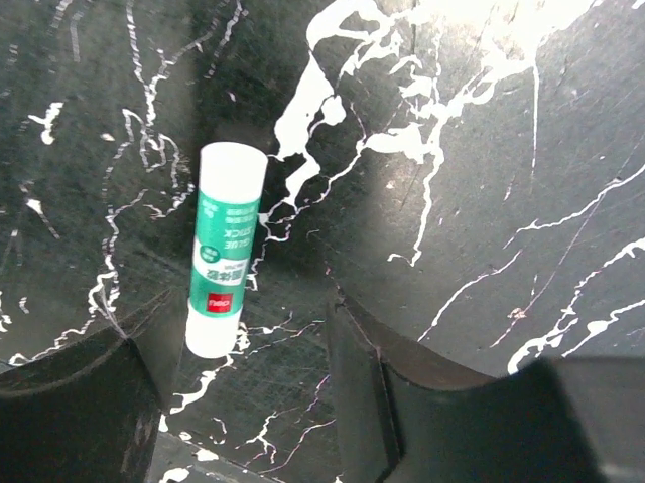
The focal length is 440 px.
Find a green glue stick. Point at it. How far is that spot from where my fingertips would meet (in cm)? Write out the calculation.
Where the fingertips would meet: pixel (252, 297), depth ≈ 14.9 cm
Green glue stick: pixel (232, 160), depth ≈ 13.0 cm
Ahead = object depth - fingertip depth = 13.0 - 14.9 = -1.9 cm
Right of the fingertips ≈ -0.5 cm
Down from the fingertips ≈ -4.3 cm
Straight-line distance = √(ahead² + right² + down²) = √((-1.9)² + (-0.5)² + (-4.3)²) = 4.7 cm
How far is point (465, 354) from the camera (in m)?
0.18
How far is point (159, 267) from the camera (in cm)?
17.1
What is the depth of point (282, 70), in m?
0.13
